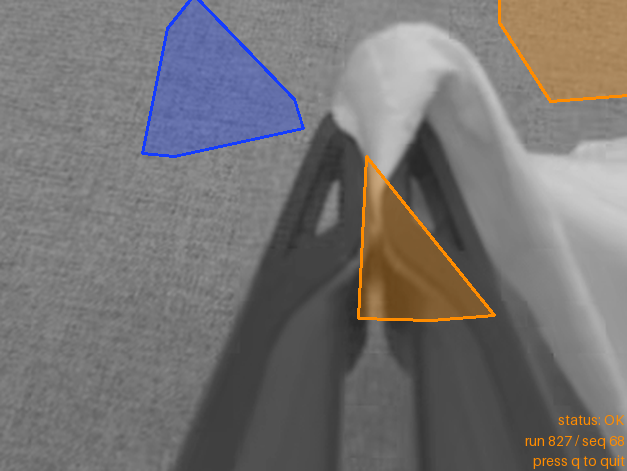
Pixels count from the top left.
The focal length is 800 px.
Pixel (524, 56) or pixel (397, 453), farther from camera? Pixel (524, 56).
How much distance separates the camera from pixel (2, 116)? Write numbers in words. Nineteen centimetres.
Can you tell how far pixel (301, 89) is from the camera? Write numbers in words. Twenty centimetres.
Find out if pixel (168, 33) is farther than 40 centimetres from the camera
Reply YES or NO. NO.
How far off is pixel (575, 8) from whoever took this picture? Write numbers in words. Twenty-one centimetres.
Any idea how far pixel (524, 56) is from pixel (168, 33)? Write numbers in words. Ten centimetres.
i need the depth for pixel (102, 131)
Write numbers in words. Nineteen centimetres.
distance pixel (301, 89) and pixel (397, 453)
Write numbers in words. Nine centimetres.
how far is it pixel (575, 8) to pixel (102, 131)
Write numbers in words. Thirteen centimetres.
